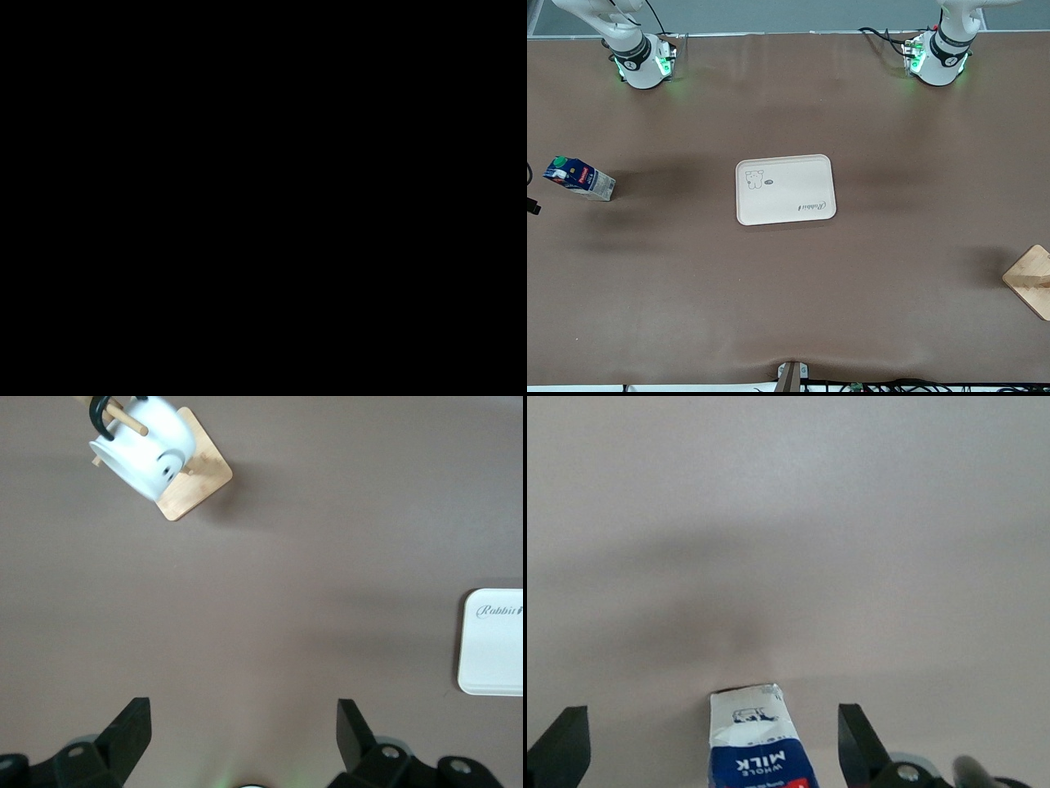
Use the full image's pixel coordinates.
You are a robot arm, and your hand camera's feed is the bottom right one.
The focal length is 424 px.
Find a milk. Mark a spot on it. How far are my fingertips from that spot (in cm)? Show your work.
Where the fingertips would meet: pixel (713, 712), depth ≈ 16.4 cm
Milk: pixel (761, 764), depth ≈ 29.4 cm
Forward = object depth - fingertip depth = 29.4 - 16.4 = 13.0 cm
Right of the fingertips ≈ 2.5 cm
Down from the fingertips ≈ 8.5 cm
Straight-line distance = sqrt(forward^2 + right^2 + down^2) = sqrt(13.0^2 + 2.5^2 + 8.5^2) = 15.7 cm
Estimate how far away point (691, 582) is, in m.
0.420
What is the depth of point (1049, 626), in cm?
42.7
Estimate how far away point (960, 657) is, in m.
0.431
